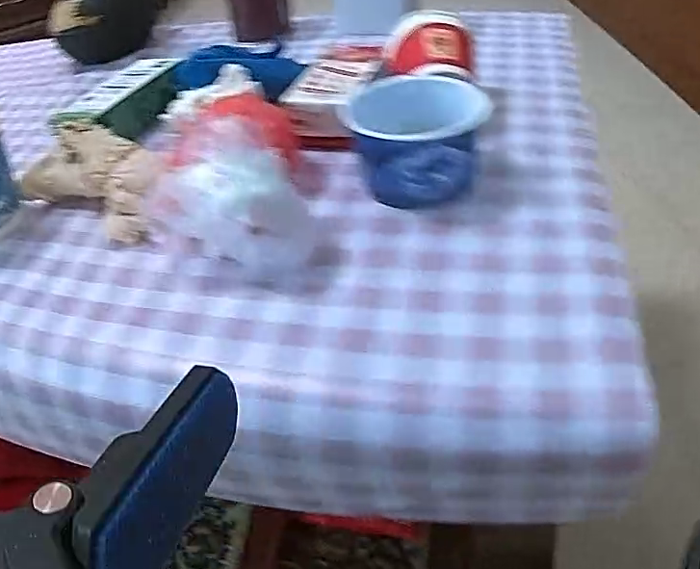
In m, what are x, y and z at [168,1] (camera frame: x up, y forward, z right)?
(1.282, 2.496, -0.921)

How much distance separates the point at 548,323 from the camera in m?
0.255

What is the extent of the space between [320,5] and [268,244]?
7.113ft

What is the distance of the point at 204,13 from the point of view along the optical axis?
7.460 ft

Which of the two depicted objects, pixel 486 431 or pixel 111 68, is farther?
pixel 111 68

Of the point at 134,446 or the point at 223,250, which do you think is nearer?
the point at 134,446

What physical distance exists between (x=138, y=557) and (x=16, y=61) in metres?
0.836

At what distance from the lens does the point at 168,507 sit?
0.296 ft

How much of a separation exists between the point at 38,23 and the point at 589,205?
2296 mm

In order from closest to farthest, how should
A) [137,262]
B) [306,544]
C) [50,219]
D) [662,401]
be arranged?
[137,262]
[50,219]
[306,544]
[662,401]

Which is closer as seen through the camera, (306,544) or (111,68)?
(306,544)

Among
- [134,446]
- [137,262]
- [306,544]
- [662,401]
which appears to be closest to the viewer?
[134,446]

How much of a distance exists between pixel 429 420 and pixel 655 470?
1.800ft

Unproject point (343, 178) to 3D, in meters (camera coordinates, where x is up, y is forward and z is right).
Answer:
(0.066, 0.367, -0.005)

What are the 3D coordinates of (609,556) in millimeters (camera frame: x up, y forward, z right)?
(-315, 565, 267)

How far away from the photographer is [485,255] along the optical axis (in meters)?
0.294

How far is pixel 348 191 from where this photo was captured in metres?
0.356

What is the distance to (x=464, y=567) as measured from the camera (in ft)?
1.645

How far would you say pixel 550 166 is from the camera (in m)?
0.349

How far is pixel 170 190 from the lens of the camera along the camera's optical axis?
295 millimetres

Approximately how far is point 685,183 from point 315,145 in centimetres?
95.1

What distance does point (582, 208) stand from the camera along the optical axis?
31.3 cm

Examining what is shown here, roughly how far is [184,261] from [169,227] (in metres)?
0.027
